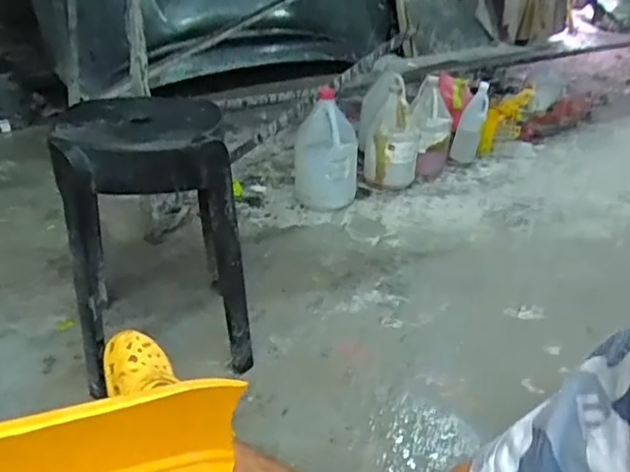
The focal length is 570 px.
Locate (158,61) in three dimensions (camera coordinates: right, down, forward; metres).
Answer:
(-0.581, -0.647, 2.096)

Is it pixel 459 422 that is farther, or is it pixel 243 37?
pixel 243 37

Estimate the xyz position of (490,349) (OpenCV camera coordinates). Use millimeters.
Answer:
(354, 229, 1146)

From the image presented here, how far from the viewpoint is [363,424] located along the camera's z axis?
3.023 feet

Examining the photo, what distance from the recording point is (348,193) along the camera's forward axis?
1451mm

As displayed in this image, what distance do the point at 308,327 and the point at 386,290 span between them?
198mm

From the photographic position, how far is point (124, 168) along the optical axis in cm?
77.9

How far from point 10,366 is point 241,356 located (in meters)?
0.399

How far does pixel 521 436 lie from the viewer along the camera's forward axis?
260 millimetres

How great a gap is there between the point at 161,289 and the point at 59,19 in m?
1.103

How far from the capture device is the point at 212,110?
0.902 metres

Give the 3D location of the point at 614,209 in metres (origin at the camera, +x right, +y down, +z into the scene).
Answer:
(0.832, -0.072, 1.577)

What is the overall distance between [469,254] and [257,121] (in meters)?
0.873

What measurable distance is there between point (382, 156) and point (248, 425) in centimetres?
88.1

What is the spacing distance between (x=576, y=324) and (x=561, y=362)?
105 millimetres

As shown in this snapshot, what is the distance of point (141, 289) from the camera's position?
1132 millimetres

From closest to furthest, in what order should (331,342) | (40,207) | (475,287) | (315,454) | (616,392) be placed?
(616,392), (315,454), (331,342), (475,287), (40,207)

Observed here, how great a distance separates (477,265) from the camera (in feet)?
4.490

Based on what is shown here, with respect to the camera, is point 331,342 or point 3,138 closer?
point 331,342

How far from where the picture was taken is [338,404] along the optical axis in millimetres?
956

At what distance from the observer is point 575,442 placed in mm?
229

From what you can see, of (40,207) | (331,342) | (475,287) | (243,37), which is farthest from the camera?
(243,37)

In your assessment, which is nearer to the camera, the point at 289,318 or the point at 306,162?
the point at 289,318
